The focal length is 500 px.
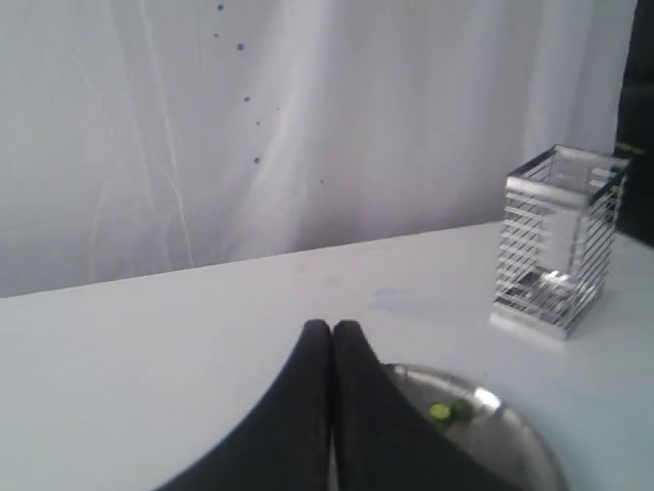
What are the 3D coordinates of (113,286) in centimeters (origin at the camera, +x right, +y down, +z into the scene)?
(-33.2, 10.0, 79.5)

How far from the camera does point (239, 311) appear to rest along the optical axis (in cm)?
71.6

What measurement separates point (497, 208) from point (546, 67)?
0.825 feet

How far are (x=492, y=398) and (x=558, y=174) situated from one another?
36.2 centimetres

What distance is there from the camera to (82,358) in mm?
621

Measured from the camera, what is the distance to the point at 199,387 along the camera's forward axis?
56.5 centimetres

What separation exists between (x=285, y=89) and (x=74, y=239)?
374 mm

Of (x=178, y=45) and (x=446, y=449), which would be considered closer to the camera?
(x=446, y=449)

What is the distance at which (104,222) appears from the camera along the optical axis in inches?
28.79

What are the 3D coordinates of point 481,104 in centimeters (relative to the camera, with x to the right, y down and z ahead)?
(25.3, -19.0, 81.5)

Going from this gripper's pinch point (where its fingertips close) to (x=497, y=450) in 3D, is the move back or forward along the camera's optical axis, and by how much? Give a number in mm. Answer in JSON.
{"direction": "forward", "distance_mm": 345}

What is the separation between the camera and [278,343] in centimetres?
64.0

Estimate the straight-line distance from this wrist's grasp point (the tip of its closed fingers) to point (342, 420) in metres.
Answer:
0.04

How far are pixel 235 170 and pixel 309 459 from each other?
70.4cm

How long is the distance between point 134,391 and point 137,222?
0.27m

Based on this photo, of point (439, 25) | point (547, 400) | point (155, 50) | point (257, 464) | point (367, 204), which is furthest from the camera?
point (367, 204)

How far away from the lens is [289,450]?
2.66 inches

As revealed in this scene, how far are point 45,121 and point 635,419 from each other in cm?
75.3

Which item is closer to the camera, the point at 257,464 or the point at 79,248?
the point at 257,464

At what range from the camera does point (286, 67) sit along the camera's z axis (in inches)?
27.69

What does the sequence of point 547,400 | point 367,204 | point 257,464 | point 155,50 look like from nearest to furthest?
point 257,464 < point 547,400 < point 155,50 < point 367,204

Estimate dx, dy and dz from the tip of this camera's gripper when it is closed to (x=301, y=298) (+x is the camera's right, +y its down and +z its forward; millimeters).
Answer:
(-36, 80, 630)

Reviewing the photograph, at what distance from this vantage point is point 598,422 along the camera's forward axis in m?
0.49

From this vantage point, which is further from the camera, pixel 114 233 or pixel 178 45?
pixel 114 233

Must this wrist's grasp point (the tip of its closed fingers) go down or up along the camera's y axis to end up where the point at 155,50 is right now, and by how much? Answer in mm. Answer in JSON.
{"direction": "up", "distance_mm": 252}

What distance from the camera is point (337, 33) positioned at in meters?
0.70

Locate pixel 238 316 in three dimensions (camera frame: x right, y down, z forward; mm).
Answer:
(-121, 131, 704)
